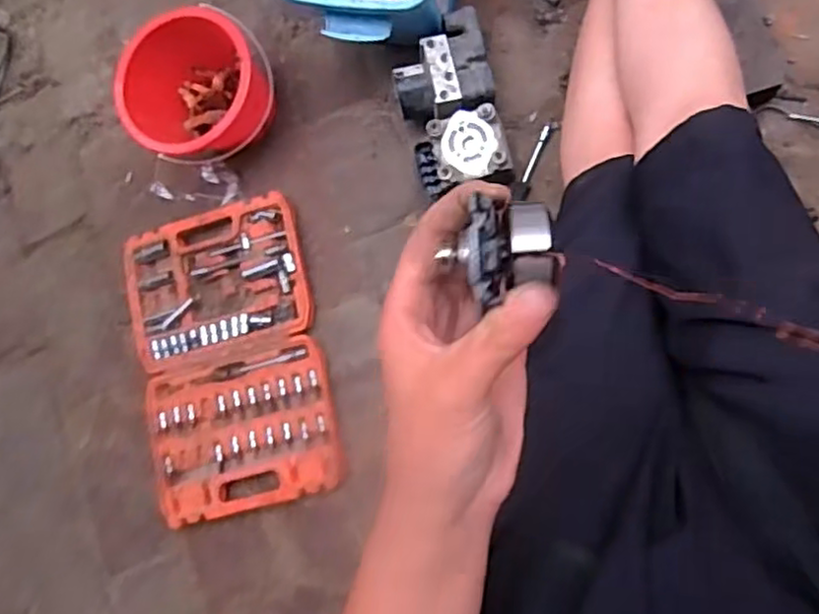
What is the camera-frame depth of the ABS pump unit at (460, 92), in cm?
83.5
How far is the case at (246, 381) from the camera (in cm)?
88.7
